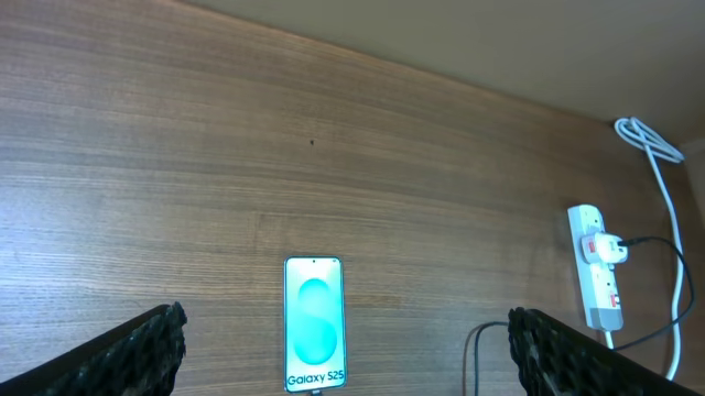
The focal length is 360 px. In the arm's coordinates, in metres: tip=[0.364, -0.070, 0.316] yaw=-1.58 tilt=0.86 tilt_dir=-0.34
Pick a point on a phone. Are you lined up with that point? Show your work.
Phone: pixel (314, 306)
Going straight down, the gripper lands at: (244, 326)
Gap right in the image ≈ 0.077 m
Gap up in the image ≈ 0.023 m
Image right, in the arm's axes = (cos(yaw), sin(yaw)) = (cos(-1.58), sin(-1.58)) = (-0.009, -1.000)
Image up, in the arm's axes = (-sin(yaw), cos(yaw)) = (1.000, -0.009)
Move = gap right × image right + gap up × image up = 0.077 × (-0.009, -1.000) + 0.023 × (1.000, -0.009) = (0.022, -0.077) m
Target = tip + move = (0.364, -0.070) + (0.022, -0.077) = (0.386, -0.147) m
Distance to move = √(0.022² + (-0.077)²) = 0.080 m
Lined up (within 0.02 m)? 0.080 ≥ 0.02, so no
